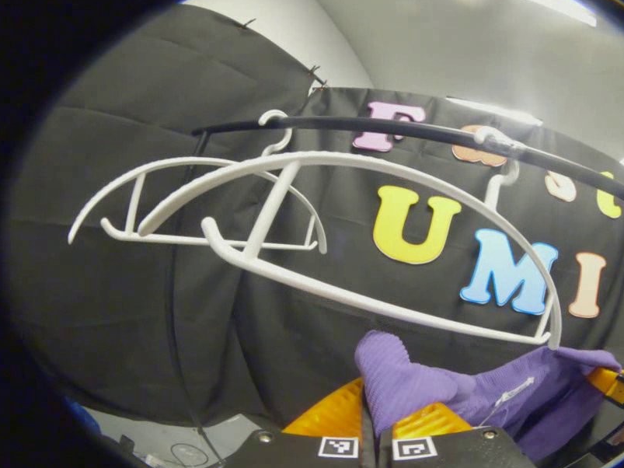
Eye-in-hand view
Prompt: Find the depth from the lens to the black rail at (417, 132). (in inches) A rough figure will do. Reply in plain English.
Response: The image puts the black rail at (417, 132) at a depth of 8 inches.

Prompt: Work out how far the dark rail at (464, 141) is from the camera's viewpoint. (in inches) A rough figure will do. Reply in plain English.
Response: Along the camera's viewing axis, the dark rail at (464, 141) is 7 inches out.

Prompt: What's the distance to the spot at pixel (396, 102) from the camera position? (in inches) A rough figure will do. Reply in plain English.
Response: In this image, the depth of the spot at pixel (396, 102) is roughly 43 inches.

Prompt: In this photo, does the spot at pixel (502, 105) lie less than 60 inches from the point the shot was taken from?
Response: no

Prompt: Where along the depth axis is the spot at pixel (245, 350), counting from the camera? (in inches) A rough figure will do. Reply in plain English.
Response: From where the picture was taken, the spot at pixel (245, 350) is about 39 inches away.

